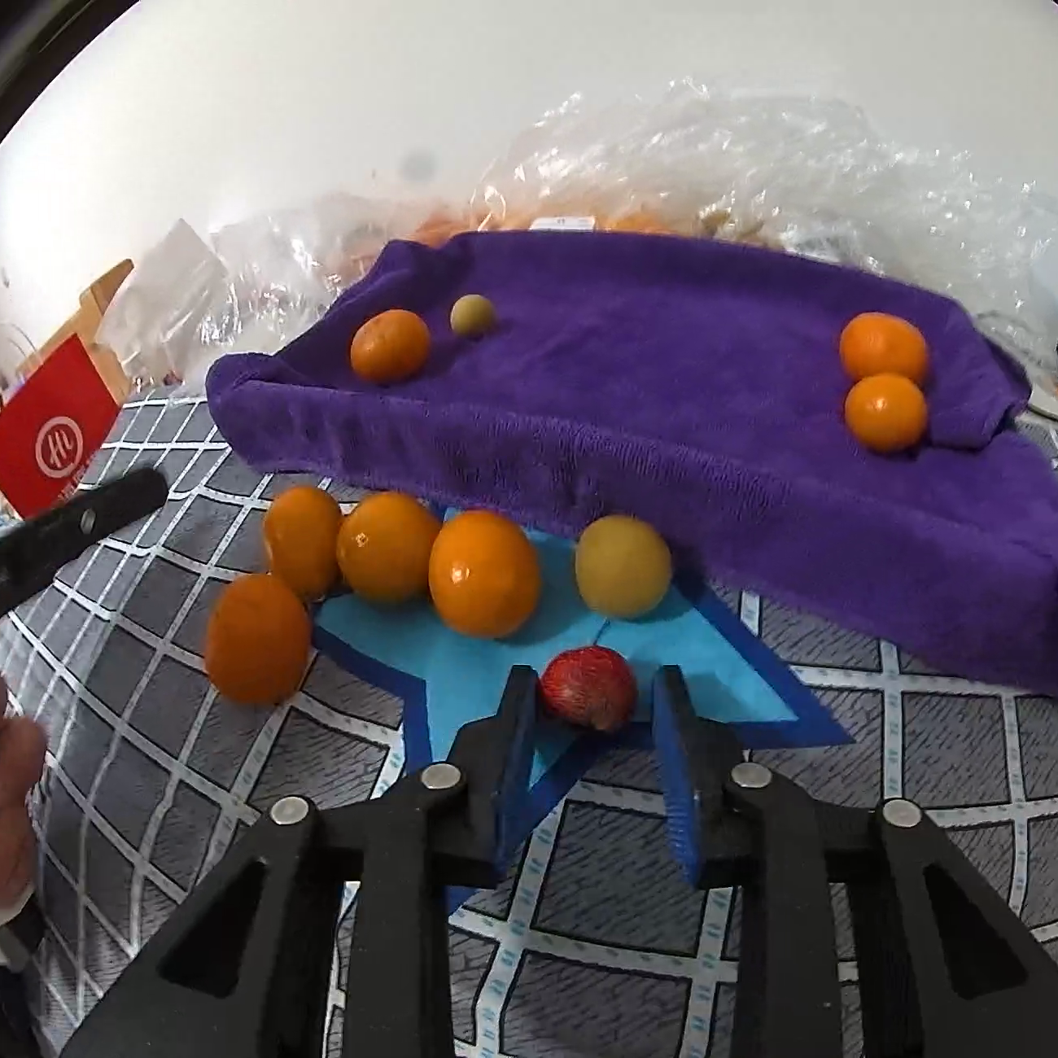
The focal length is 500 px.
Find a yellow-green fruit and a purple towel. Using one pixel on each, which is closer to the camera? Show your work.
Yellow-green fruit: pixel (623, 560), depth ≈ 12.7 cm
Purple towel: pixel (673, 383), depth ≈ 20.2 cm
Depths: 12.7 < 20.2
Answer: yellow-green fruit
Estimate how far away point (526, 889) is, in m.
0.094
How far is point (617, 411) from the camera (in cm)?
19.2
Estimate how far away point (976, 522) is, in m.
0.134
